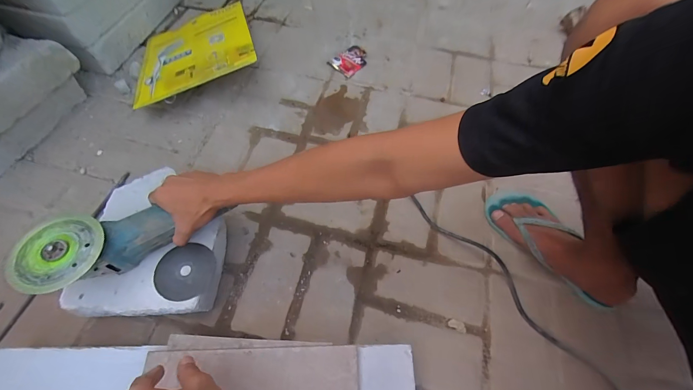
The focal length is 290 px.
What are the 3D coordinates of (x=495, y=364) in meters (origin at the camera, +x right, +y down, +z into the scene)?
(0.234, 0.267, 0.463)

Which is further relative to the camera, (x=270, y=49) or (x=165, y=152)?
(x=270, y=49)

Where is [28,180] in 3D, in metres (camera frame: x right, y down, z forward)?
(-0.638, -0.028, 0.589)

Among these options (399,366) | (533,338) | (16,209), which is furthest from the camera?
(16,209)

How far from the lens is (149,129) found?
2.168 feet

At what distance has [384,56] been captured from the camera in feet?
2.655

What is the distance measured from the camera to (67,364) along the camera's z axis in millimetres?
385

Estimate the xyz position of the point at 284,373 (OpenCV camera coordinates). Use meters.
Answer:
(-0.080, 0.229, 0.376)

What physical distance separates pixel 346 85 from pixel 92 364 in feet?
2.358

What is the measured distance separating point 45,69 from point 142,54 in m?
0.233

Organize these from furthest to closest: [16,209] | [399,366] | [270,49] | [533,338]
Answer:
[270,49]
[16,209]
[533,338]
[399,366]

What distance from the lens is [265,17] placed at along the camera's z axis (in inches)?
34.96

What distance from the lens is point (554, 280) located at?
1.710 ft

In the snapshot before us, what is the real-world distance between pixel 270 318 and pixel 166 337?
16.5 cm

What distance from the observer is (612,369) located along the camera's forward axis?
468mm

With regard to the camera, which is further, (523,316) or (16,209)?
(16,209)

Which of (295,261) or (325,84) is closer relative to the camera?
(295,261)

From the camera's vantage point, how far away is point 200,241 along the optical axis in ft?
1.567

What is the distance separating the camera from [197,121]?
2.244 feet

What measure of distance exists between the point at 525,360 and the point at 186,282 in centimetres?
54.1

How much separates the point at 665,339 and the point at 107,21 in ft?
4.248

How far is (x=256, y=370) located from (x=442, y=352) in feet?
0.936

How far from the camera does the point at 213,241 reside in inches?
18.94
